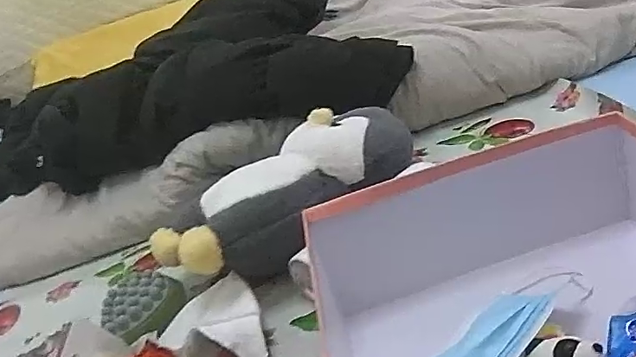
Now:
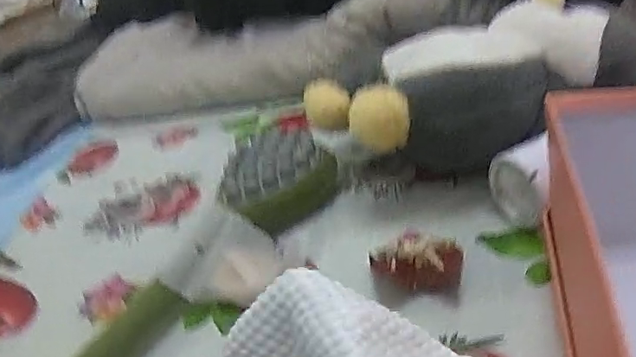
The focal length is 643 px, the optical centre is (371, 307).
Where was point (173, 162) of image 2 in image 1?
[65, 312]
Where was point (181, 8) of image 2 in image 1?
[46, 179]
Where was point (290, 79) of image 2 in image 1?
[142, 224]
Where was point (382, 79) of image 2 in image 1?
[200, 217]
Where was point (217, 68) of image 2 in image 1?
[84, 227]
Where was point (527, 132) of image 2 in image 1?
hidden
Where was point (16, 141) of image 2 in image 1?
out of view
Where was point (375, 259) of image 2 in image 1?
out of view
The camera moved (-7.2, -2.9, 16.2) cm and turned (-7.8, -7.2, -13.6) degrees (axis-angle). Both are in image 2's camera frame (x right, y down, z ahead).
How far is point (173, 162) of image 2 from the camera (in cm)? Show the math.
Same point in image 1: (65, 312)
Lens distortion: too large to triangulate
Depth by eye ~ 65.0 cm
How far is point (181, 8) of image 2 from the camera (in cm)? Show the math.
Same point in image 1: (46, 179)
Lens distortion: too large to triangulate
Depth by eye ~ 84.8 cm
